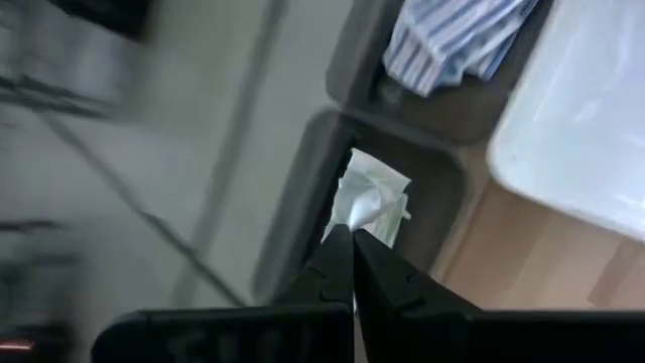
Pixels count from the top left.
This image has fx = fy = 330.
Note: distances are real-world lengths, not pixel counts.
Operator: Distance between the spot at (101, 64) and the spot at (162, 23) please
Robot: About 0.77 metres
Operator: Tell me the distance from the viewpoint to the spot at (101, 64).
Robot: About 2.46 metres
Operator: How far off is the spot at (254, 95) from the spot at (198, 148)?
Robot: About 0.49 metres
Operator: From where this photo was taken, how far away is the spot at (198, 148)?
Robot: About 1.84 metres
